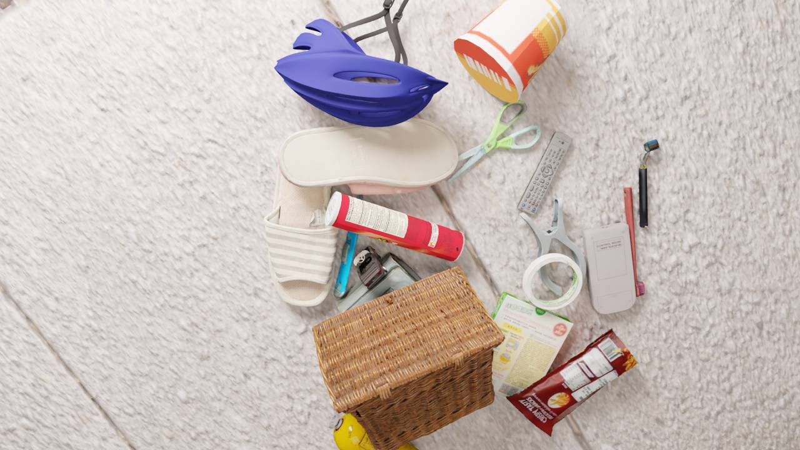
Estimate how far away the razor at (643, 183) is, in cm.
93.1
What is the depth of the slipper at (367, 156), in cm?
86.5
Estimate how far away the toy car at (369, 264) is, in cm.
88.7
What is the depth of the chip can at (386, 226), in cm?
87.7
